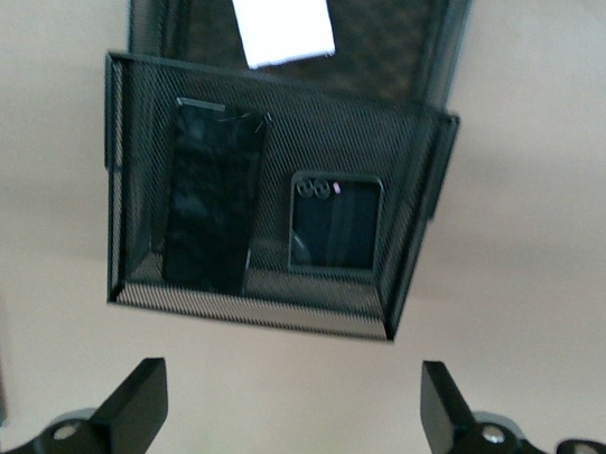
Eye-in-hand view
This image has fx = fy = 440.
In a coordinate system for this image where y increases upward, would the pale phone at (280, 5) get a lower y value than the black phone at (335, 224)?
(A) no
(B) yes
A
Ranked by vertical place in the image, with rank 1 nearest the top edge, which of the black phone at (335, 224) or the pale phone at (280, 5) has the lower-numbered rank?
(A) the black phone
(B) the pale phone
B
